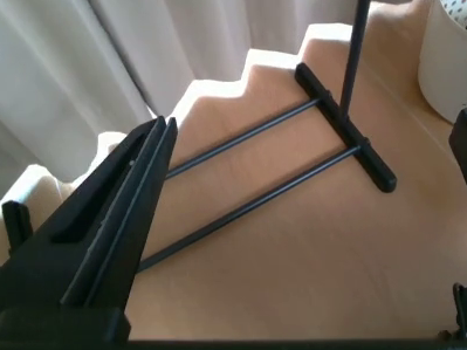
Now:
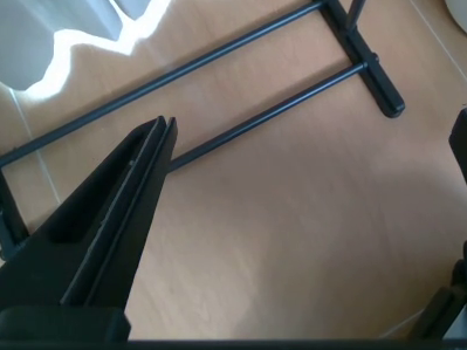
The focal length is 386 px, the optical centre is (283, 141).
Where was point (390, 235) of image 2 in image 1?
[395, 302]
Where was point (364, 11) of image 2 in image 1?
[353, 100]
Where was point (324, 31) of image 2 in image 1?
[322, 122]
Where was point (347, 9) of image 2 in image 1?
[338, 102]
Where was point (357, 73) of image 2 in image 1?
[352, 154]
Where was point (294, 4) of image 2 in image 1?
[295, 102]
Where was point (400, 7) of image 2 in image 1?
[385, 101]
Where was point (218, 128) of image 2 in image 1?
[231, 207]
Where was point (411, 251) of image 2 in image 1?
[418, 317]
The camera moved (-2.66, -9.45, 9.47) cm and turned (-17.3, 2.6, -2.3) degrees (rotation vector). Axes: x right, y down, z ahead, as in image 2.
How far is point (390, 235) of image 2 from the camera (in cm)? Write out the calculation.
Same point in image 1: (395, 302)
Lens distortion: small
With the camera's turn undone = (395, 302) rotated by (17.3, -2.6, 2.3) degrees = (365, 180)
Disparity in y = 180 - 235 = -55 px
Pixels from centre = 180 - 141 = 39 px
Depth = (focal length · move down - pixels from centre · move ahead) / disparity = (386 · (-9.45) - 39 · 9.47) / (-55) = (-3647.7 - 369.33) / (-55) = -4017.03 / (-55) = 73.0 cm
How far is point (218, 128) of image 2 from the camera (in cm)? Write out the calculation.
Same point in image 1: (231, 207)
Lens distortion: small
With the camera's turn undone = (231, 207) rotated by (17.3, -2.6, 2.3) degrees = (213, 87)
Disparity in y = 87 - 128 = -41 px
Pixels from centre = 87 - 141 = -54 px
Depth = (focal length · move down - pixels from centre · move ahead) / disparity = (386 · (-9.45) - (-54) · 9.47) / (-41) = (-3647.7 - (-511.38)) / (-41) = -3136.32 / (-41) = 76.5 cm
